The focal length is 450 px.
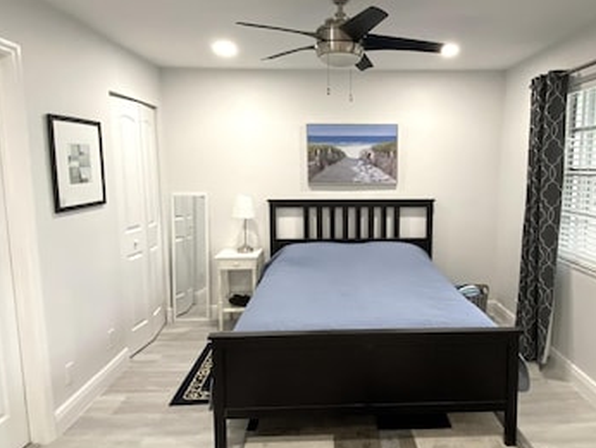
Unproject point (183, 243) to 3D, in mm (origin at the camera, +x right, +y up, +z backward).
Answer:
(-1096, -195, -4710)

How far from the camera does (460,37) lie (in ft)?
10.3

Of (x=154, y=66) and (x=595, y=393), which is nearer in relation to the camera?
(x=595, y=393)

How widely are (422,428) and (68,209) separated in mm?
2514

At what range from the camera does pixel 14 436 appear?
2.68 m

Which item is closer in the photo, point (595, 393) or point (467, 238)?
point (595, 393)

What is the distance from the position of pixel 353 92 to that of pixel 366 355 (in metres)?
2.85

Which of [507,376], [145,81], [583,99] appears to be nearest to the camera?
[507,376]

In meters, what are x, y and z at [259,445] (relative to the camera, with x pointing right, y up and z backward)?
(-0.19, -1.23, -2.59)

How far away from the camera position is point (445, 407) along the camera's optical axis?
2.42 meters

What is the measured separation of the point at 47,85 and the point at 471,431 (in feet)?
10.4

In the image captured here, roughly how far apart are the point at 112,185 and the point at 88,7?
4.08 feet

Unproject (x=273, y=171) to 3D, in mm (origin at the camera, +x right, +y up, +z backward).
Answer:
(-214, 527, -4615)

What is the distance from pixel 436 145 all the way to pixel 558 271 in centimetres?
179

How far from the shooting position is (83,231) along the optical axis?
3.18 meters

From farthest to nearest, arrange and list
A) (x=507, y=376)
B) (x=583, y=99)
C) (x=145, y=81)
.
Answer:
1. (x=145, y=81)
2. (x=583, y=99)
3. (x=507, y=376)

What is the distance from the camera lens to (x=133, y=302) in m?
3.95

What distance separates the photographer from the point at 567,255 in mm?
3124

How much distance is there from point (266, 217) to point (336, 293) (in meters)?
1.77

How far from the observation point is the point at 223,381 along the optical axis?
2.49 meters

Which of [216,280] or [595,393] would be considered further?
[216,280]

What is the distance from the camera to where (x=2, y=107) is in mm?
2519

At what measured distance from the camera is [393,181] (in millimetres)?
4503
